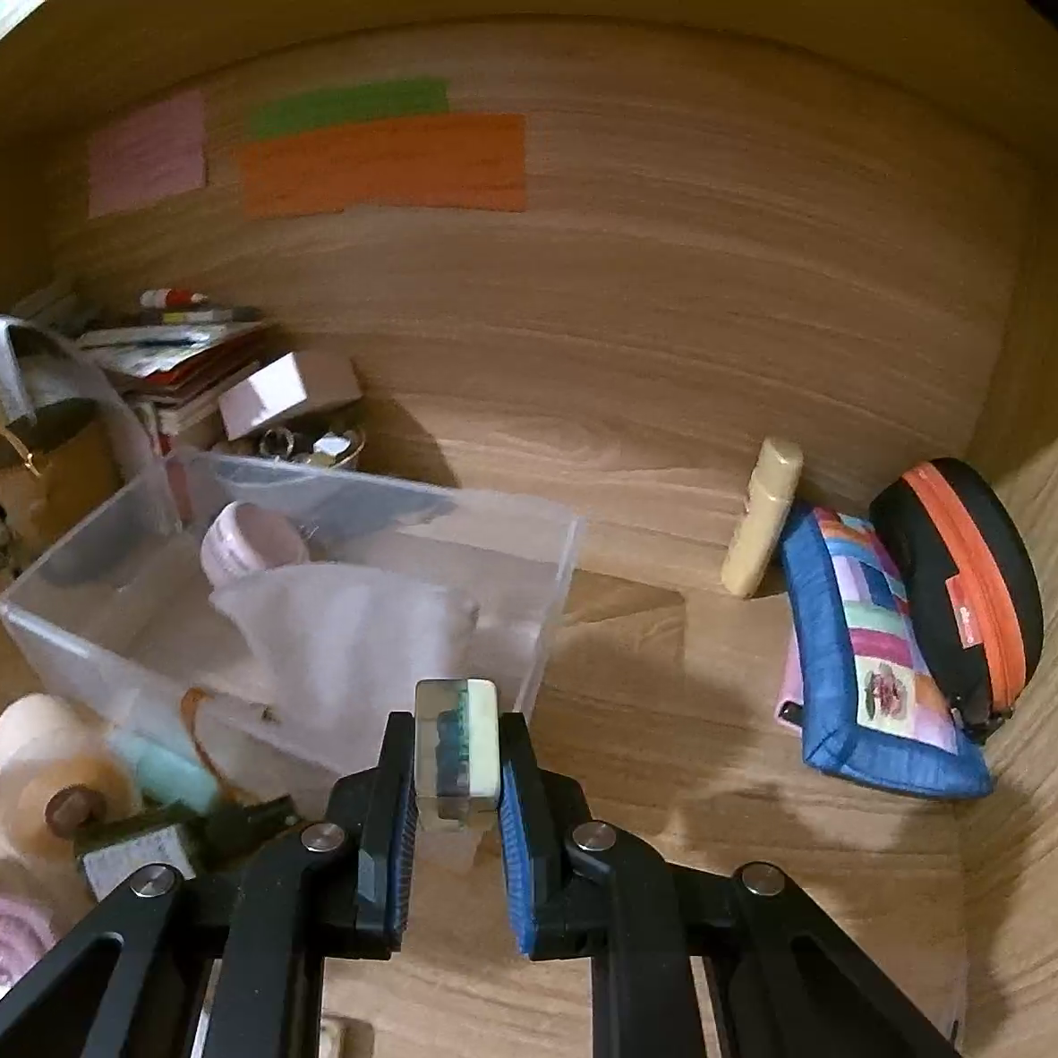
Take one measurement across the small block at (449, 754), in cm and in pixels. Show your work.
Actual span ≈ 1.6 cm
Endpoints: (414, 754), (499, 754)
Apparent span = 499 - 414 = 85 px
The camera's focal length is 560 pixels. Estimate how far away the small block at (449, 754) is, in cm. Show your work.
Distance = focal length * actual span / apparent span = 560 * 1.6 / 85 = 10.5 cm
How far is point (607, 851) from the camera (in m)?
0.071
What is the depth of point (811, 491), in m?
0.306
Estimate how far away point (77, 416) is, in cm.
29.4
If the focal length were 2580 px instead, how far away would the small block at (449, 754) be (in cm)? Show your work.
Distance = focal length * actual span / apparent span = 2580 * 1.6 / 85 = 48.6 cm
